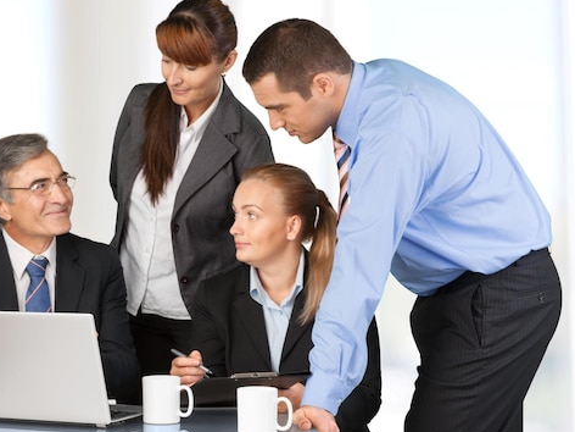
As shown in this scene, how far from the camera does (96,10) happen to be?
532 centimetres

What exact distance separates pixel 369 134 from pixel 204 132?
0.89 m

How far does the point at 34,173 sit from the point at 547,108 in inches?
110

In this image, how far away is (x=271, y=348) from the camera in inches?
119

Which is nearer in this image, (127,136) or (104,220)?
(127,136)

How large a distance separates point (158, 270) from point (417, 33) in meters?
2.37

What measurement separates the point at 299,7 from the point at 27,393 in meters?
3.13

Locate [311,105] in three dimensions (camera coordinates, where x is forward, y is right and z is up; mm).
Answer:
(2634, 50, 233)

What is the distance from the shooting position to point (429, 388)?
2849 millimetres

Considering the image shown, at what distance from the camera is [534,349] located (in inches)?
111

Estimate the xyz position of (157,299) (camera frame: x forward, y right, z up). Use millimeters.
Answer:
(3374, -351, -226)

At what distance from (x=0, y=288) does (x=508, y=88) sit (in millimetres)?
2903

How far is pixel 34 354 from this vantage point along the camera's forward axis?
94.8 inches

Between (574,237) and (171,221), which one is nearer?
(171,221)

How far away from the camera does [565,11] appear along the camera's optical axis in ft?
17.1

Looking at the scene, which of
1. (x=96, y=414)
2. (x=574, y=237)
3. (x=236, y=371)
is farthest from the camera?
(x=574, y=237)

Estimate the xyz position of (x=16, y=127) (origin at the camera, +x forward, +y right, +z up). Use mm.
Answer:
(5343, -1165, 380)

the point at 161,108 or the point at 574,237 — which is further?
the point at 574,237

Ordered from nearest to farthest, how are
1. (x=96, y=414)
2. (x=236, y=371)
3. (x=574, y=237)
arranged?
(x=96, y=414) < (x=236, y=371) < (x=574, y=237)

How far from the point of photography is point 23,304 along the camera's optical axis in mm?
3077

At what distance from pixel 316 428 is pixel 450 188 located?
62 cm

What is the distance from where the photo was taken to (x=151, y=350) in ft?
11.2

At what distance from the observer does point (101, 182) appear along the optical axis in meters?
5.34
